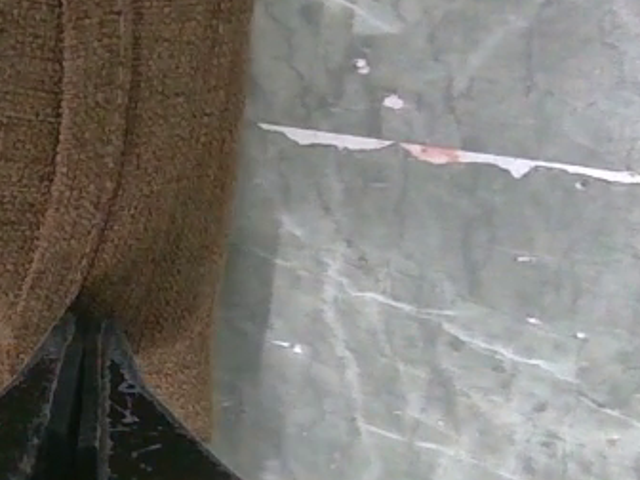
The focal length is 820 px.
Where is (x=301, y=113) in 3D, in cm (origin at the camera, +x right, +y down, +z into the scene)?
(-0.4, -2.5, 16.3)

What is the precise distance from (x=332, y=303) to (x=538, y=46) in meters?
0.064

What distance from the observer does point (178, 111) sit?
0.466ft

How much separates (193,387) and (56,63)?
0.242 ft

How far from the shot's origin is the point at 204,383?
0.175 meters

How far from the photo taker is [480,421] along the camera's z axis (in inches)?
7.39

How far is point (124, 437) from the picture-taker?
0.286 feet

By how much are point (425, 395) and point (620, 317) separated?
0.134 feet

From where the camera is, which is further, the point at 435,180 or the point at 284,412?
the point at 284,412

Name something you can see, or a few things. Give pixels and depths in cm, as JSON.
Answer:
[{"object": "napkin", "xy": [61, 60], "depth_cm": 13.4}, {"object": "table", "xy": [559, 2], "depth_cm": 15.0}]

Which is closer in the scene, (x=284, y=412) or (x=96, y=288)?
(x=96, y=288)

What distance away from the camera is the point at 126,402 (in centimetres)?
9.7

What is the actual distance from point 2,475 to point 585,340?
13.0cm

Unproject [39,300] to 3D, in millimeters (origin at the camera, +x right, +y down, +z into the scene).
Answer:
(-51, 11, 143)

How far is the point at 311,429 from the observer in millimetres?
195

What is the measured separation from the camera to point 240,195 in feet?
0.564

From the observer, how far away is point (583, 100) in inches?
6.17
